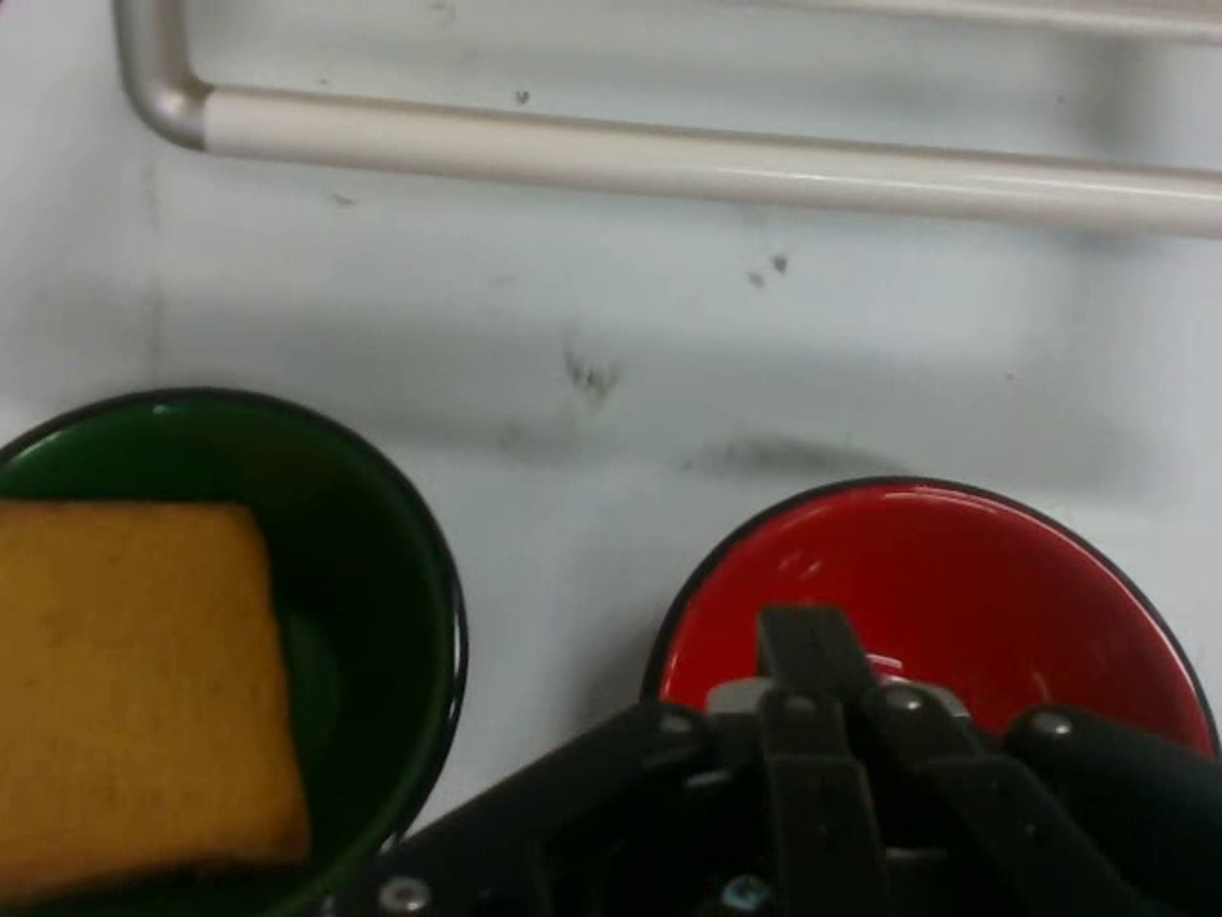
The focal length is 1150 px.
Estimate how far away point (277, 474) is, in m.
0.345
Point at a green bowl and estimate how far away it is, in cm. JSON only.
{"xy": [394, 574], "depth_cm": 33.8}
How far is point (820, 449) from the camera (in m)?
0.408
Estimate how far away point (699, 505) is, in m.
0.397
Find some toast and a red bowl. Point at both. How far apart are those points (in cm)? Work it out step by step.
Toast: pixel (134, 686), depth ≈ 31.2 cm
Red bowl: pixel (953, 585), depth ≈ 35.1 cm
Difference across the image ≈ 23.2 cm
Depth difference = 35.1 - 31.2 = 3.9 cm
Distance = √(difference across the image² + depth difference²) = √(23.2² + 3.9²) = 23.5 cm
